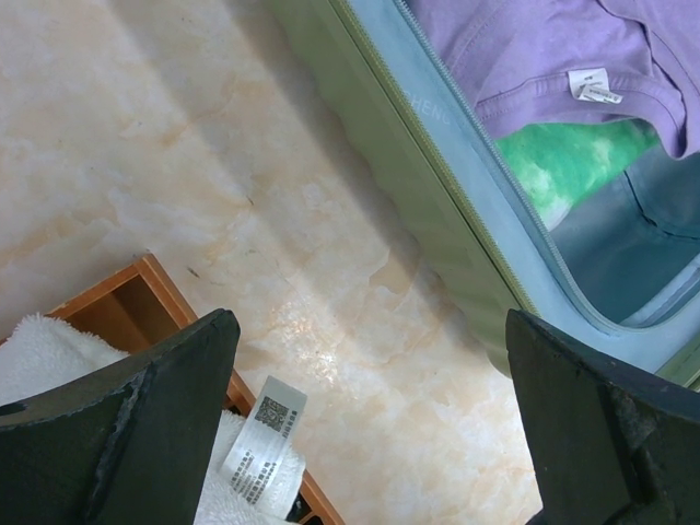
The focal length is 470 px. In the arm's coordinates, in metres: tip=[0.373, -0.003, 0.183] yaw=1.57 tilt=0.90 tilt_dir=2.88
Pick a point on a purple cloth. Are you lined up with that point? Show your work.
Purple cloth: pixel (511, 44)
Going straight down, the gripper lands at: (290, 289)
Gap right in the picture ≈ 0.115 m
Gap up in the picture ≈ 0.144 m
Picture right, in the arm's axes = (cos(yaw), sin(yaw)) = (cos(1.57), sin(1.57)) = (0.001, 1.000)
Picture up, in the arm's axes = (-sin(yaw), cos(yaw)) = (-1.000, 0.001)
Move = gap right × picture right + gap up × picture up = 0.115 × (0.001, 1.000) + 0.144 × (-1.000, 0.001) = (-0.144, 0.115) m
Goal = tip + move = (0.373, -0.003) + (-0.144, 0.115) = (0.229, 0.112) m
Length of the move = √((-0.144)² + 0.115²) = 0.184 m
Lined up (within 0.02 m)? 0.184 ≥ 0.02, so no
